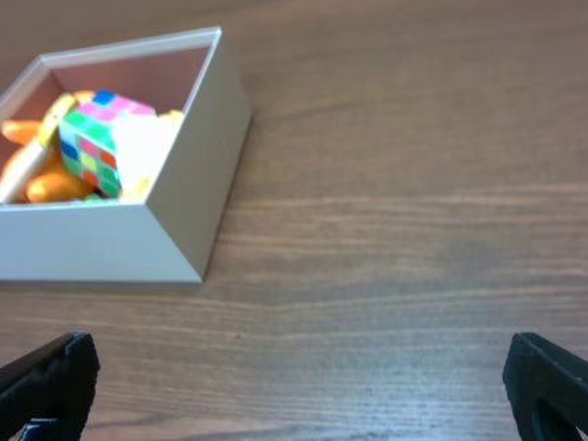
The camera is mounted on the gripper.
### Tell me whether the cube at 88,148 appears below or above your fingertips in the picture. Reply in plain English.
In the picture, the cube at 88,148 is above the fingertips.

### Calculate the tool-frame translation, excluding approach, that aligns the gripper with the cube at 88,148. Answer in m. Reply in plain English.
Go 0.158 m left and 0.028 m down.

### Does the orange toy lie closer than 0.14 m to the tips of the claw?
No.

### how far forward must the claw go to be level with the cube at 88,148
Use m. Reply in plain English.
0.240 m.

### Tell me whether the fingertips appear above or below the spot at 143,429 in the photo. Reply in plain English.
The fingertips appear above the spot at 143,429 in the photo.

